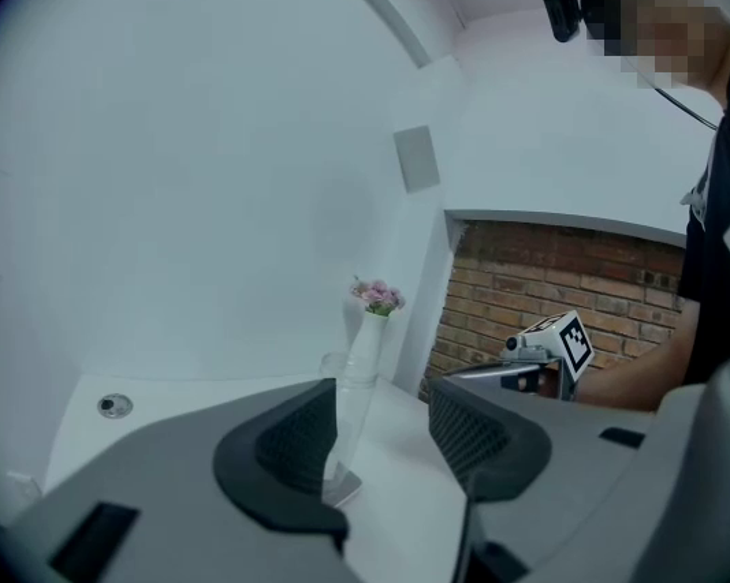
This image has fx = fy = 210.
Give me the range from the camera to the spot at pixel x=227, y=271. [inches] 17
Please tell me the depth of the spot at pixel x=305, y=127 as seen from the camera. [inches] 18
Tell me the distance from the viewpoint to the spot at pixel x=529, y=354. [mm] 190
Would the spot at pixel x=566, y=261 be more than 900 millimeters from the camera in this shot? No.
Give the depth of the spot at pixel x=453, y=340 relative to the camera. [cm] 75
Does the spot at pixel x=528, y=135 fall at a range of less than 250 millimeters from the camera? No.
